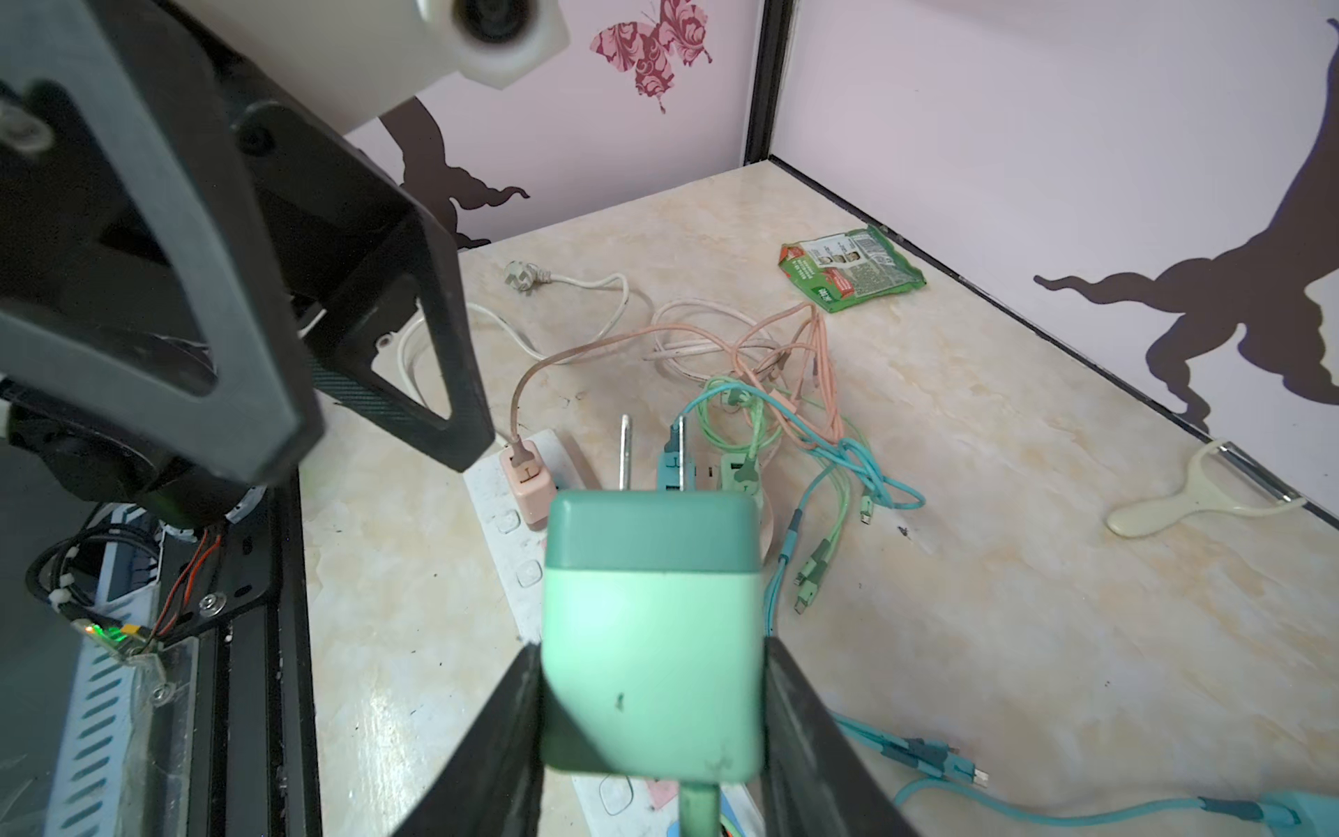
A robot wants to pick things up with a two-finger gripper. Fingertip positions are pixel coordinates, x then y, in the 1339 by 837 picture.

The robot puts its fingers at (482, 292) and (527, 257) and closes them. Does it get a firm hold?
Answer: No

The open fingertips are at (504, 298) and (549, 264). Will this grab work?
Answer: Yes

